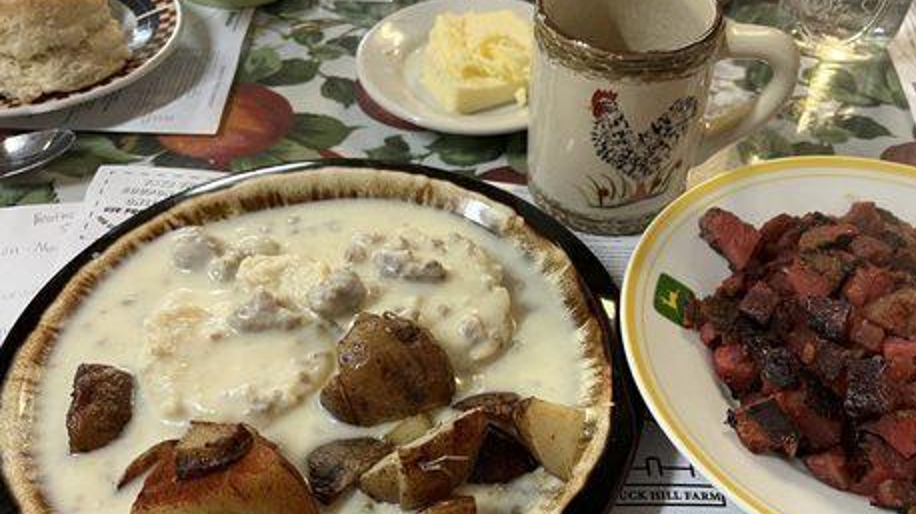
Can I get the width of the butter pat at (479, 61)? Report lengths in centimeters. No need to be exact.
5 centimeters
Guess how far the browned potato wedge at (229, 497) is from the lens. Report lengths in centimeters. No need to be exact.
39 centimeters
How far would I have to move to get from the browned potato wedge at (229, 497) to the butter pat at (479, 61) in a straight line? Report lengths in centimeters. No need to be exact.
28 centimeters
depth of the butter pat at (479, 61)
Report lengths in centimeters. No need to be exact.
58 centimeters
